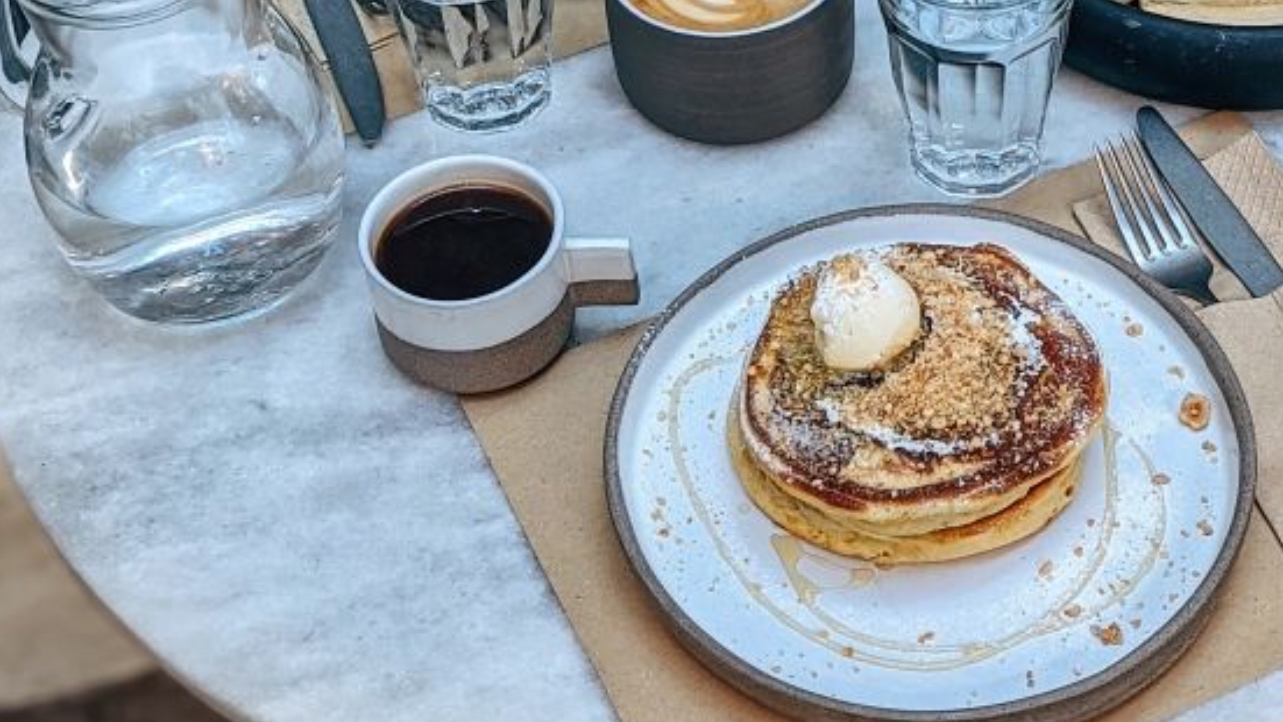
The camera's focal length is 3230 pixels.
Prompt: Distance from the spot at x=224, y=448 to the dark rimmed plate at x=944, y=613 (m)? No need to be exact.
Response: Approximately 0.3 m.

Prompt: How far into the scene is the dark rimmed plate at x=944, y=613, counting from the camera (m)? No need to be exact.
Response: It's roughly 1.2 m from the lens.

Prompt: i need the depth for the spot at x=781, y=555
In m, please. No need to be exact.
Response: Its depth is about 1.3 m.

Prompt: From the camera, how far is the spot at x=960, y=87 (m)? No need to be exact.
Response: Its depth is about 1.4 m.

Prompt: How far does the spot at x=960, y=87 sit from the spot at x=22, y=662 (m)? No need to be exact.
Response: It's about 0.8 m.

